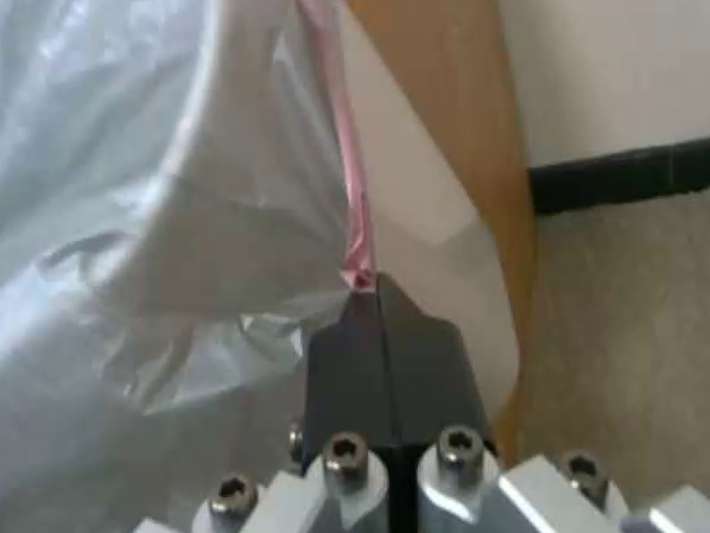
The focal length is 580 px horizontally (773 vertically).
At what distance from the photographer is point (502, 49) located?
0.65 meters

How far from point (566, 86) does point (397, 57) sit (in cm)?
37.6

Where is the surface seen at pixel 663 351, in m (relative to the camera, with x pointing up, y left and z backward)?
(-0.063, -0.303, -0.579)

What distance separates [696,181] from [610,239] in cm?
10.5

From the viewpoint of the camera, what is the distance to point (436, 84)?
0.43m

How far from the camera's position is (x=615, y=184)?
2.342 feet

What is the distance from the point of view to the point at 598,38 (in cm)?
63.0

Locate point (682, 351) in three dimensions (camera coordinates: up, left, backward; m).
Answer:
(-0.062, -0.317, -0.570)

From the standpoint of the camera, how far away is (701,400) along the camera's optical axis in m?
0.54

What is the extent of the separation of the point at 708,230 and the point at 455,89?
0.35 meters

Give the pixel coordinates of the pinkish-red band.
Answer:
(334, 75)

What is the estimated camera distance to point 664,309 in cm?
60.5

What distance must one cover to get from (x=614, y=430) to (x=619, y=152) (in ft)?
0.89

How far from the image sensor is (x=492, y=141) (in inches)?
22.88

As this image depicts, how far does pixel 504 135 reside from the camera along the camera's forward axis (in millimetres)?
622
